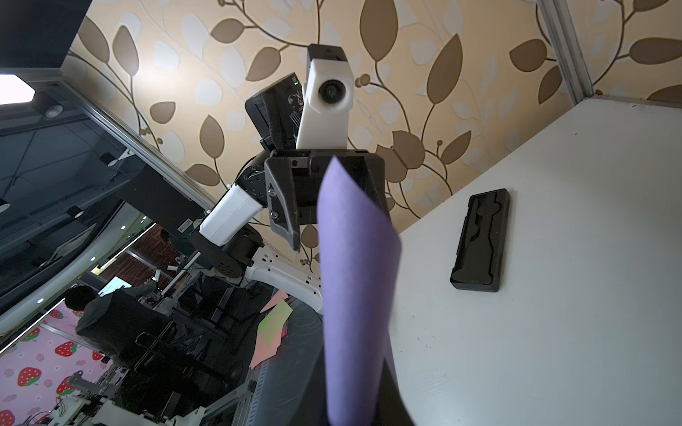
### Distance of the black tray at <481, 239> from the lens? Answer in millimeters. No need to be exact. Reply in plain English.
It's 535 millimetres away.

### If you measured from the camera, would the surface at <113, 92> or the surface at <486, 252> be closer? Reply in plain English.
The surface at <486, 252> is nearer.

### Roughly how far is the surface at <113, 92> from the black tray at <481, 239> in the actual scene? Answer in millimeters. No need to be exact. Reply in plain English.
They're about 1026 millimetres apart.

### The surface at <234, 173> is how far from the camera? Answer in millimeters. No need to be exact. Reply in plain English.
That's 772 millimetres.

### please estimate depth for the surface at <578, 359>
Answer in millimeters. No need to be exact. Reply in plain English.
The camera is 328 millimetres from the surface at <578, 359>.

